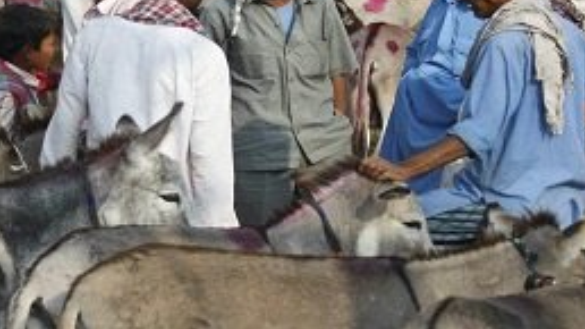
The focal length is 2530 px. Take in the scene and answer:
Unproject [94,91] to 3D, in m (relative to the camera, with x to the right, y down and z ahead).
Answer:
(-0.68, -0.25, 8.68)

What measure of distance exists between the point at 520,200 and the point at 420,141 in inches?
25.1

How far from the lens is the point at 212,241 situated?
8.43 meters

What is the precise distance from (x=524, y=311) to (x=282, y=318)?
2.52 feet

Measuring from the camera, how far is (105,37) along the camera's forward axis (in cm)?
855

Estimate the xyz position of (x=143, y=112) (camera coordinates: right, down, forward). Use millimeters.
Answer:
(-507, -178, 8628)

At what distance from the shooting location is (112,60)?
8591 millimetres

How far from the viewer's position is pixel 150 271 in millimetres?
7656

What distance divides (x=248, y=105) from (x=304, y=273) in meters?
1.55

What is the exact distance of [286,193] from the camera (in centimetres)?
936

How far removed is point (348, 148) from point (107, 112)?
1140 mm

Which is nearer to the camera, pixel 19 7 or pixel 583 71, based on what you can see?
pixel 583 71

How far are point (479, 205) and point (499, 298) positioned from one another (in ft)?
2.82

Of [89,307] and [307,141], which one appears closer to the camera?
[89,307]

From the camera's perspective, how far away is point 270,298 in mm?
7731

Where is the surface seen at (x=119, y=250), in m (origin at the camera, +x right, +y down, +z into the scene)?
(-0.55, 0.28, 8.08)

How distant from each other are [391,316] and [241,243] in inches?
33.4

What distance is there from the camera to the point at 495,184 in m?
8.19

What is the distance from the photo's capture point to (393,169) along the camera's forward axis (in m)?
8.09

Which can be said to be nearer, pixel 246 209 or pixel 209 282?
pixel 209 282

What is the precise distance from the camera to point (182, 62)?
27.8 ft
